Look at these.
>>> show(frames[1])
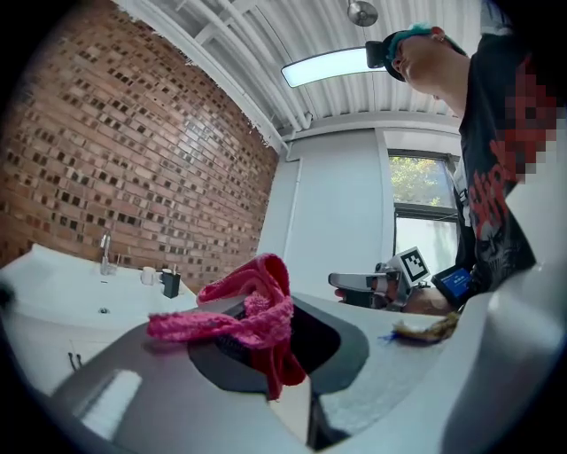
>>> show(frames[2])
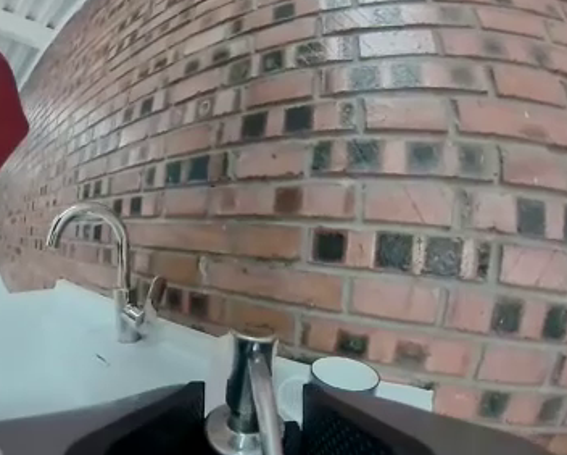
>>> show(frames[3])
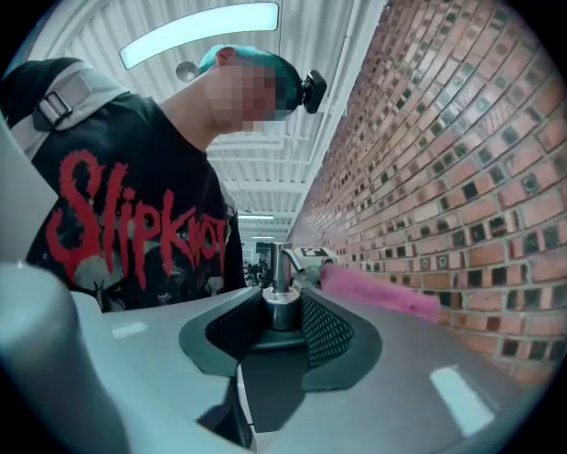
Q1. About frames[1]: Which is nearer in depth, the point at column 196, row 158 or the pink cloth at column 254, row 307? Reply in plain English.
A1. Looks like the pink cloth at column 254, row 307.

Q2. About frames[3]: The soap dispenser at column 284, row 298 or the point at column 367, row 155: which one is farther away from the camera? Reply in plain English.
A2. The point at column 367, row 155 is further away.

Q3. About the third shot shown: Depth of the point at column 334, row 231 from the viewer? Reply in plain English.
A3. I'd estimate 126.5 cm.

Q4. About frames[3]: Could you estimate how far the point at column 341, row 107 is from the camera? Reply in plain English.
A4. Looks like 97.3 cm.

